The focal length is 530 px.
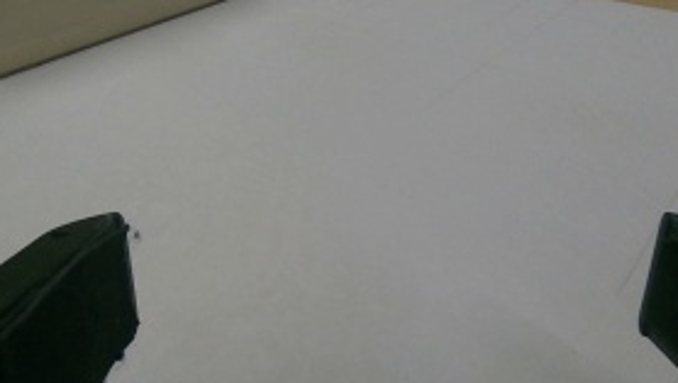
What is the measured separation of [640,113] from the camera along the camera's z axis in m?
0.261

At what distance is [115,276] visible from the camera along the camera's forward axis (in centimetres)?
8.2

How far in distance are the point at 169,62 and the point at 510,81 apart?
0.676ft

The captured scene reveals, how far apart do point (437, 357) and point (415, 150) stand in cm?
11.2

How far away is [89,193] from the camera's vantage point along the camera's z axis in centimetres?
22.6

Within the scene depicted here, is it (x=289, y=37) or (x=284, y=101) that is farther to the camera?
(x=289, y=37)

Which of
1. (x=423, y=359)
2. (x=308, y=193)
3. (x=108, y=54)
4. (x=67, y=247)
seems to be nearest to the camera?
(x=67, y=247)

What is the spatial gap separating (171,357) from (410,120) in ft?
0.529

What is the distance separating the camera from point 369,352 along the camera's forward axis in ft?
0.510

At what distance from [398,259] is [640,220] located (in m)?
0.094

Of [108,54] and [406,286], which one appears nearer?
[406,286]

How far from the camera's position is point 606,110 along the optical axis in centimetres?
26.3

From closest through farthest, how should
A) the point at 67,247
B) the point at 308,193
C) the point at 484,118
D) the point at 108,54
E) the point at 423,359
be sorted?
the point at 67,247, the point at 423,359, the point at 308,193, the point at 484,118, the point at 108,54

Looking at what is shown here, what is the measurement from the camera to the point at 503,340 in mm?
157

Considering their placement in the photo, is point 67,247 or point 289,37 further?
point 289,37

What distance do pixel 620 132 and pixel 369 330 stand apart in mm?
164

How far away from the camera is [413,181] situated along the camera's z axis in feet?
0.732

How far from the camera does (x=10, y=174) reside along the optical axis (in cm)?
24.2

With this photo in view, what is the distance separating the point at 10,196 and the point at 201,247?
0.097 m

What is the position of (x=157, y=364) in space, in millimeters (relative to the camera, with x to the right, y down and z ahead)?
(-54, 51, 155)

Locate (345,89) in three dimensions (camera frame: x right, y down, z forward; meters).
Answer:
(0.003, -0.056, 0.295)

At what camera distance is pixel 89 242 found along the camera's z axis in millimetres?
77

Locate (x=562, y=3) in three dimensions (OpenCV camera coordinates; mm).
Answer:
(164, -138, 394)
